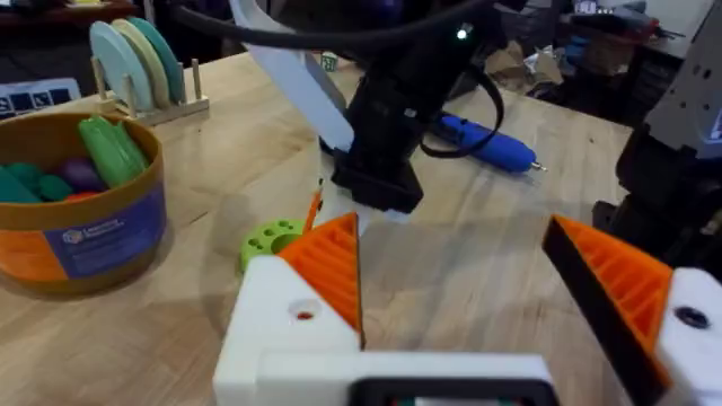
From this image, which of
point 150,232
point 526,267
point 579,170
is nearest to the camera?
point 150,232

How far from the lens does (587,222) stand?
537 millimetres

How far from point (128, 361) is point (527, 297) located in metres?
0.350

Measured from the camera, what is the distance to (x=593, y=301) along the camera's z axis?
134 millimetres

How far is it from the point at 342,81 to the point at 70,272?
61.2 cm

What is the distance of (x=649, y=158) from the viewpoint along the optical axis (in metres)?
0.379

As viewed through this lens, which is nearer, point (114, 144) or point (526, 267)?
point (114, 144)

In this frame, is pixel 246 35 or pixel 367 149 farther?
pixel 367 149

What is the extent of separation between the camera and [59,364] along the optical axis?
27.9 centimetres

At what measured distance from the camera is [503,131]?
0.740 m

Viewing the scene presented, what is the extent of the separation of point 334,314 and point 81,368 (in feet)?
0.850

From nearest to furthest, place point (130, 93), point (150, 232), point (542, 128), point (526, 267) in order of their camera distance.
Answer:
point (150, 232)
point (526, 267)
point (130, 93)
point (542, 128)

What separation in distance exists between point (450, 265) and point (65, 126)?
37.9cm

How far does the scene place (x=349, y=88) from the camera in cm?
78.3

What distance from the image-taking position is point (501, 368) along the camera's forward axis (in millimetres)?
86

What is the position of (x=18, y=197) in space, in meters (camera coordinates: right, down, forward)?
(-0.237, -0.007, 0.287)

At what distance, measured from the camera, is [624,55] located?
5.265 ft

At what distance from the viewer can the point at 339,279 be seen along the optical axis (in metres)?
0.130

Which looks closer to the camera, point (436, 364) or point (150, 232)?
point (436, 364)

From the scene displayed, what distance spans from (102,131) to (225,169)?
0.542ft

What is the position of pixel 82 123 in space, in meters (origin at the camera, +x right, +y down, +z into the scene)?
(-0.230, -0.070, 0.343)

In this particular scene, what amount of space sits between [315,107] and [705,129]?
1.023 feet

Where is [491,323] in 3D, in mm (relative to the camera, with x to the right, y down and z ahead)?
(121, 105, 372)
